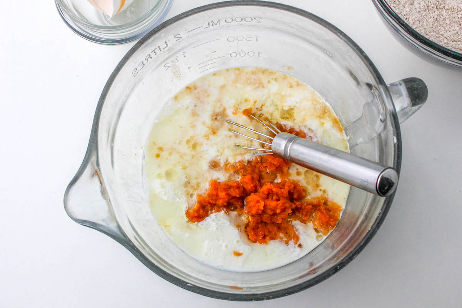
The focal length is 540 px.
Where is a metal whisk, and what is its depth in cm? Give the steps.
Position in the image: (325, 159)
Edges: (227, 121), (395, 184)
Span in pixels = sqrt((395 - 227)^2 + (184 - 121)^2) = 179 px
True span ≈ 11.9 cm
Distance from the camera = focal length * true span / span in pixels = 540 * 11.9 / 179 = 35.9 cm
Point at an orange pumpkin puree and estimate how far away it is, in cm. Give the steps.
Position in the image: (266, 200)
Edges: (199, 194), (339, 212)
Span in pixels = sqrt((339 - 199)^2 + (212 - 194)^2) = 141 px
True span ≈ 11.6 cm
Distance from the camera = focal length * true span / span in pixels = 540 * 11.6 / 141 = 44.4 cm
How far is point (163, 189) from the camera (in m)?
0.466
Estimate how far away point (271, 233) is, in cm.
43.8
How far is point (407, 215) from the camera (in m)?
0.472
